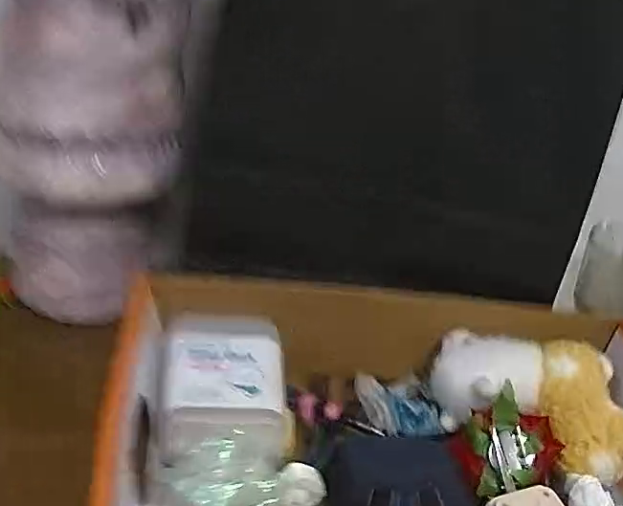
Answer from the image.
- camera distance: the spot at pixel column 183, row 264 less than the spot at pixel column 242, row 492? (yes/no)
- no
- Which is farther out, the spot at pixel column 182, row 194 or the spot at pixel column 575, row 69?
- the spot at pixel column 182, row 194
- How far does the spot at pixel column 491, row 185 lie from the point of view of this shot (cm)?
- about 43.7 centimeters
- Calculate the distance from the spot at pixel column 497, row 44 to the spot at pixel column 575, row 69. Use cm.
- about 5.0 centimeters
